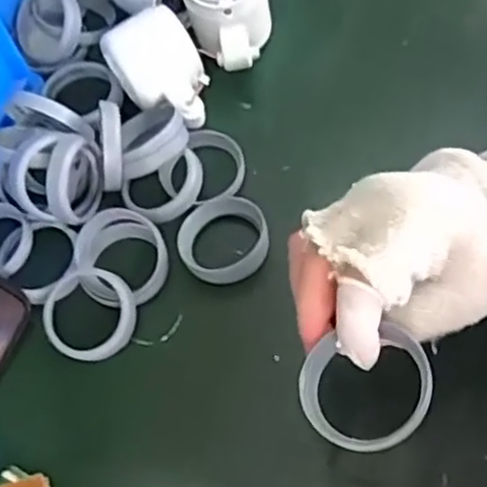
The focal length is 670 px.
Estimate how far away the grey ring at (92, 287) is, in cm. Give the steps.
Opposite edges: (89, 267), (89, 363)
Physical size ≈ 6.1 cm
Apparent size = 363 - 267 = 96 px
Depth = focal length * physical size / apparent size = 670 * 6.1 / 96 = 42.6 cm
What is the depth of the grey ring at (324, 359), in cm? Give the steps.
Opposite edges: (297, 388), (433, 388)
Physical size ≈ 6.1 cm
Apparent size = 433 - 297 = 136 px
Depth = focal length * physical size / apparent size = 670 * 6.1 / 136 = 30.1 cm
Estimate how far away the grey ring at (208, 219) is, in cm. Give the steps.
Opposite edges: (176, 240), (269, 240)
Physical size ≈ 6.1 cm
Apparent size = 269 - 176 = 93 px
Depth = focal length * physical size / apparent size = 670 * 6.1 / 93 = 43.9 cm
